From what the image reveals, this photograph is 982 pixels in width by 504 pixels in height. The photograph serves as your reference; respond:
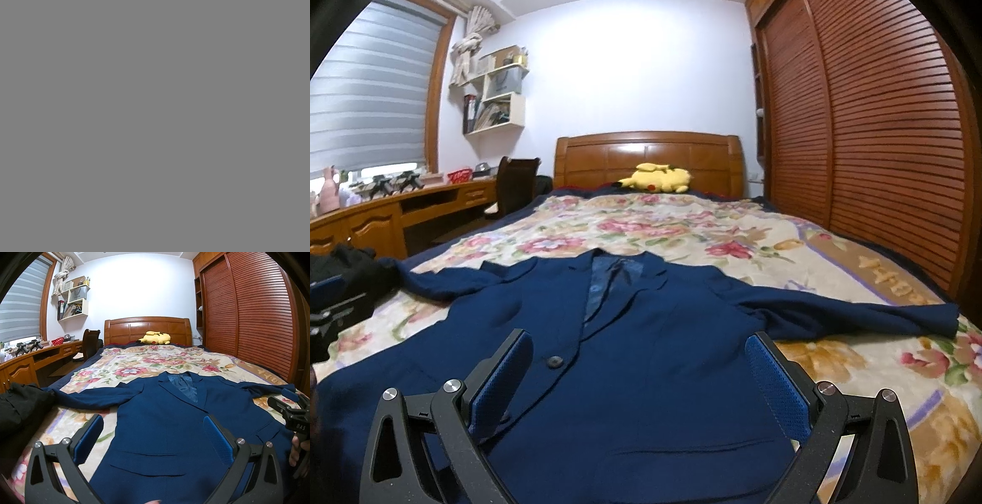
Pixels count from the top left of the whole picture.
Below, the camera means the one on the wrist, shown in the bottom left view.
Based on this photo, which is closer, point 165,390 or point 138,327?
point 165,390

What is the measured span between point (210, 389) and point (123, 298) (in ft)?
6.691

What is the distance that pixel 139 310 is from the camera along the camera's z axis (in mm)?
1776

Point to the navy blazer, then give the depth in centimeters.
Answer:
[164,426], 26.9 centimeters

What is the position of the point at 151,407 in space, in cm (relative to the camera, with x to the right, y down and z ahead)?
(-0.9, 7.3, 32.6)

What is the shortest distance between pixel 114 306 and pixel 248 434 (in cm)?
224.2

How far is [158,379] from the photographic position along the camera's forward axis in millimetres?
563

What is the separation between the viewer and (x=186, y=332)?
1.910 m

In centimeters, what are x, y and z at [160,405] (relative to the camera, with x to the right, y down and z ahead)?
(1.8, 7.5, 35.2)

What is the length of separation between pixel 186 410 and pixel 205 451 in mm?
157

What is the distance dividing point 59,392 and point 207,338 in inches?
73.15

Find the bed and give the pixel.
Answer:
(135, 360)

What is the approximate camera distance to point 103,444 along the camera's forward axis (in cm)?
22.7

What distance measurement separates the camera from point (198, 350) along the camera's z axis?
4.808ft

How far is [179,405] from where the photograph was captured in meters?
0.362

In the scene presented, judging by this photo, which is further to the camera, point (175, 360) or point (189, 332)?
point (189, 332)

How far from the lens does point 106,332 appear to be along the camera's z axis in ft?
5.734

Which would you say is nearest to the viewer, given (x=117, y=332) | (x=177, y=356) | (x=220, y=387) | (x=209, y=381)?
(x=220, y=387)

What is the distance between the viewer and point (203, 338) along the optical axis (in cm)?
165.9

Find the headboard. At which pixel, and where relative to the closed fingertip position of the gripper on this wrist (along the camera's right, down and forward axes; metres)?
(147,329), offset (-0.108, -0.865, 1.688)
